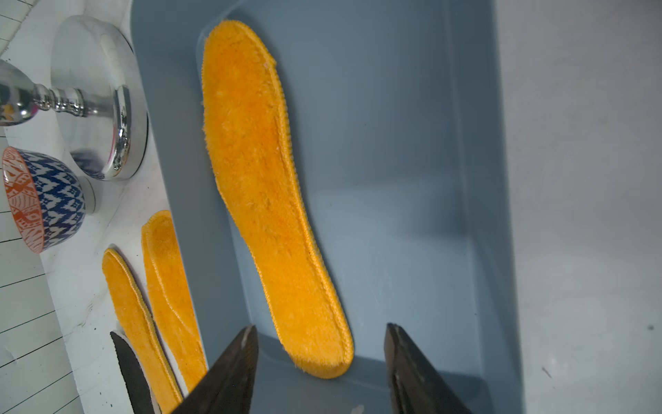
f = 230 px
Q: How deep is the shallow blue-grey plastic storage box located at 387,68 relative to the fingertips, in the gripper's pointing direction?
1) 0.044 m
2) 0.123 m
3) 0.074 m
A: 3
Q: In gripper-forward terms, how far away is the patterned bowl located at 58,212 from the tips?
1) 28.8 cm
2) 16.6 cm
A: 2
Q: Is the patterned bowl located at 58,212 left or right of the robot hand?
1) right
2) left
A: 2
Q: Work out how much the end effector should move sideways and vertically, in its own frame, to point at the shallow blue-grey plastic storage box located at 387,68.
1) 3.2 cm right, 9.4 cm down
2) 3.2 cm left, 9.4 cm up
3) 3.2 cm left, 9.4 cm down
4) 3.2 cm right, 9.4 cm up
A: 4
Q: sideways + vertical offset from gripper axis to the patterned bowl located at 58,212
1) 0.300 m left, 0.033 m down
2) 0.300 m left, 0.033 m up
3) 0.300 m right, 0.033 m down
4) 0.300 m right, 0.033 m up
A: 1
